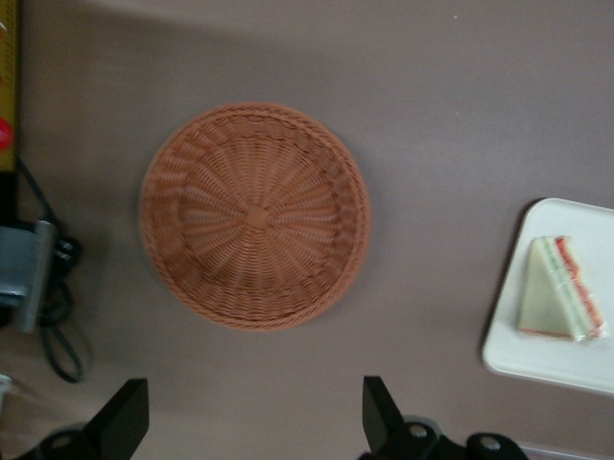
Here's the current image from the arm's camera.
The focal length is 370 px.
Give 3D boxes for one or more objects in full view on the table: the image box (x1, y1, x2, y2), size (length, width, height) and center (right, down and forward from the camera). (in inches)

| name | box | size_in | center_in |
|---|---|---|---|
| round wicker basket | [140, 104, 370, 331] | [11.1, 11.1, 2.3] | [-2.6, -0.5, 19.5] |

